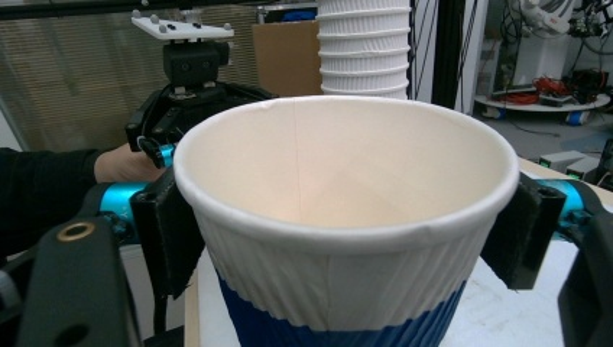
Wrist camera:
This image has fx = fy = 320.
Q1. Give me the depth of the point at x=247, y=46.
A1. about 2.36 m

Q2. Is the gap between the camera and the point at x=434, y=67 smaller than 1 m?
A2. no

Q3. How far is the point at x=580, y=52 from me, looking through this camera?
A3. about 2.83 m

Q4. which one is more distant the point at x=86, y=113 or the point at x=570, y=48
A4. the point at x=570, y=48

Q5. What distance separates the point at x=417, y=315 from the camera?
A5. about 0.06 m

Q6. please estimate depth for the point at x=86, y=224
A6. about 0.06 m

